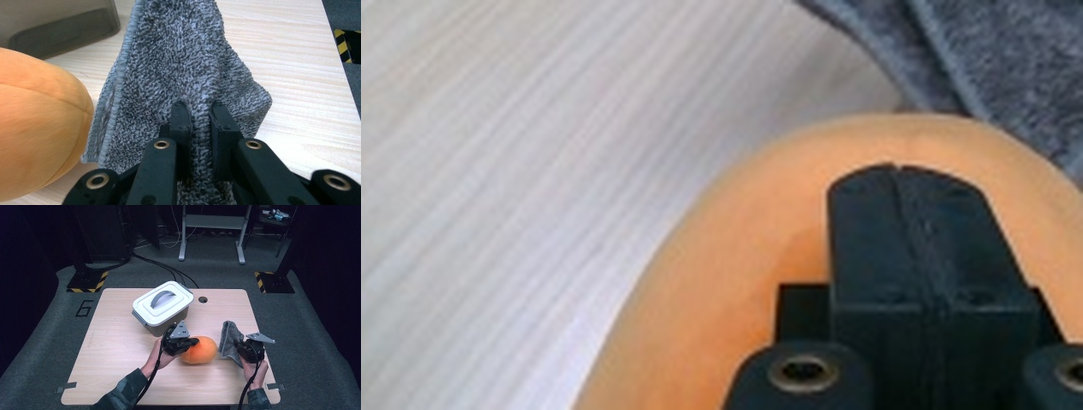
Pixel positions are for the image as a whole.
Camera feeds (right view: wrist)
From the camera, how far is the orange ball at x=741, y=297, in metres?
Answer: 0.122 metres.
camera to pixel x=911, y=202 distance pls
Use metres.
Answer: Somewhere near 0.113 metres.
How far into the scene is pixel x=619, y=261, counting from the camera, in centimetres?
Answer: It's about 30.6 centimetres away.
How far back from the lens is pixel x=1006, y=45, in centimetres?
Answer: The camera is 23.4 centimetres from pixel x=1006, y=45.
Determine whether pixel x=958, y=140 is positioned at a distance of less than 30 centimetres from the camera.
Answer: Yes
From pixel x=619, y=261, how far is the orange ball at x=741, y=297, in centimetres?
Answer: approx 18.8 centimetres
